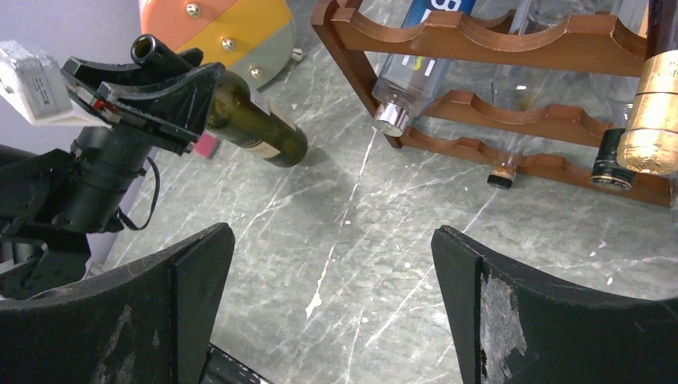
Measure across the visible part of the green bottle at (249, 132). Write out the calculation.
Actual span ≈ 6.9 cm
Edges: (239, 147), (270, 106)
Apparent span = √((270 - 239)² + (147 - 106)²) = 51 px
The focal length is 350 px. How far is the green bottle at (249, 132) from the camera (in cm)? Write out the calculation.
Depth = focal length × actual span / apparent span = 350 × 6.9 / 51 = 47.4 cm
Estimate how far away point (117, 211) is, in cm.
35.0
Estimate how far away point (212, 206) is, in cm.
65.4
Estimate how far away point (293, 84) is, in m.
0.671
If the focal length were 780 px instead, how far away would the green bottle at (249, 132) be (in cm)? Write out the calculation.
Depth = focal length × actual span / apparent span = 780 × 6.9 / 51 = 105.5 cm
